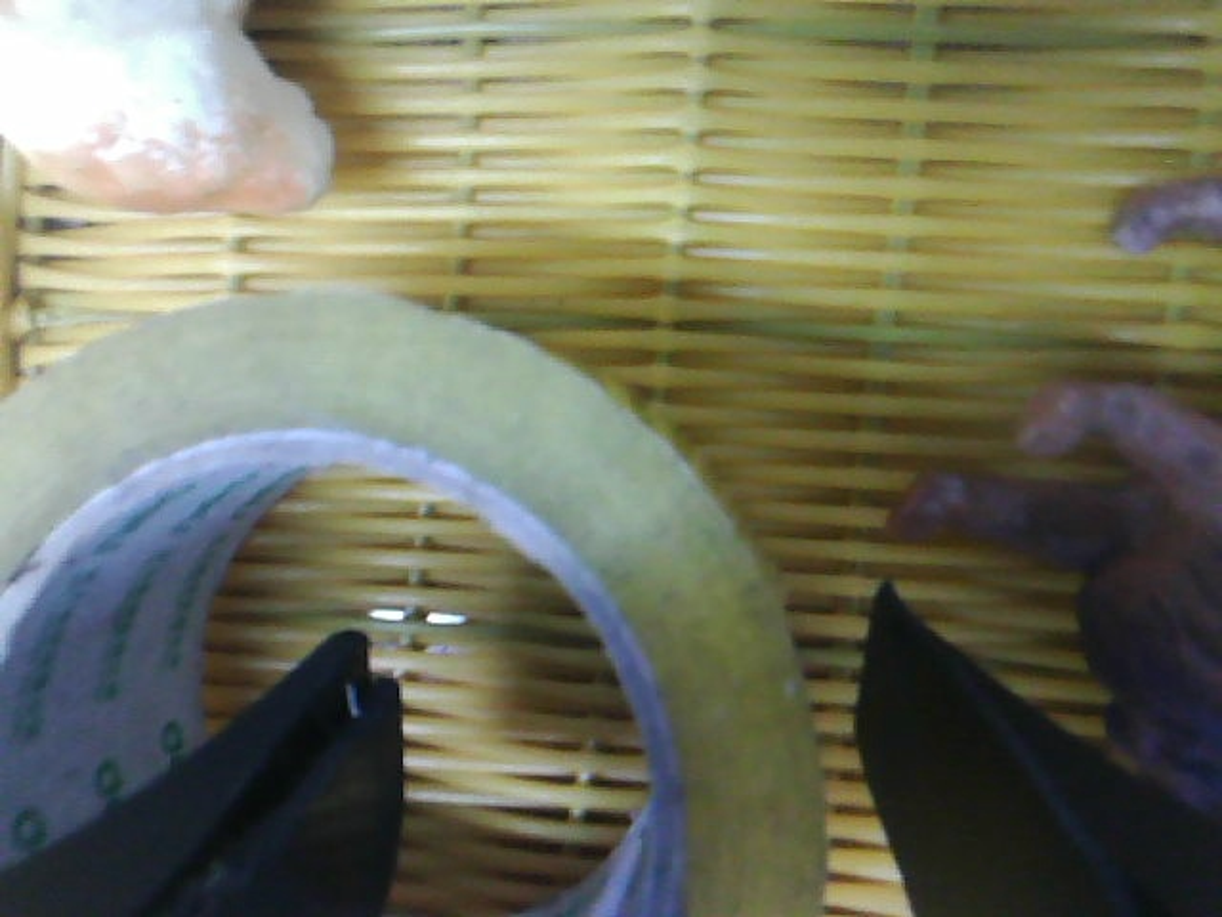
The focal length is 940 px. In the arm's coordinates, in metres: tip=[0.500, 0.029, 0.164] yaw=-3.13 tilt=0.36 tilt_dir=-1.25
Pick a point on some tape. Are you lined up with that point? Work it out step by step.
Tape: pixel (146, 453)
Spot straight below the gripper: (628, 694)
Error right in the image ≈ -0.051 m
Error up in the image ≈ 0.032 m
Image right, in the arm's axes = (cos(yaw), sin(yaw)) = (cos(-3.13), sin(-3.13)) = (-1.000, -0.012)
Image up, in the arm's axes = (-sin(yaw), cos(yaw)) = (0.012, -1.000)
Move = error right × image right + error up × image up = -0.051 × (-1.000, -0.012) + 0.032 × (0.012, -1.000) = (0.051, -0.031) m
Goal = tip + move = (0.500, 0.029) + (0.051, -0.031) = (0.551, -0.002) m
Distance to move = √(0.051² + (-0.031)²) = 0.060 m
Lined up (within 0.02 m)? 0.060 ≥ 0.02, so no
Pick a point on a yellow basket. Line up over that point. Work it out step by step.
Yellow basket: pixel (808, 220)
Spot straight below the gripper: (628, 694)
Error right in the image ≈ 0.025 m
Error up in the image ≈ 0.063 m
Image right, in the arm's axes = (cos(yaw), sin(yaw)) = (cos(-3.13), sin(-3.13)) = (-1.000, -0.012)
Image up, in the arm's axes = (-sin(yaw), cos(yaw)) = (0.012, -1.000)
Move = error right × image right + error up × image up = 0.025 × (-1.000, -0.012) + 0.063 × (0.012, -1.000) = (-0.024, -0.063) m
Goal = tip + move = (0.500, 0.029) + (-0.024, -0.063) = (0.476, -0.034) m
Distance to move = √((-0.024)² + (-0.063)²) = 0.067 m
Lined up to begin with (within 0.02 m)? 0.067 ≥ 0.02, so no
